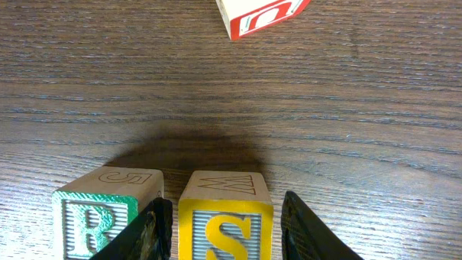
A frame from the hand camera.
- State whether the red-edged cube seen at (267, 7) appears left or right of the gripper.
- Right!
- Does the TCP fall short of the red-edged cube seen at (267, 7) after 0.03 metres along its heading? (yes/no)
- no
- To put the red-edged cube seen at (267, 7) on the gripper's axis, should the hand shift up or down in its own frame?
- Up
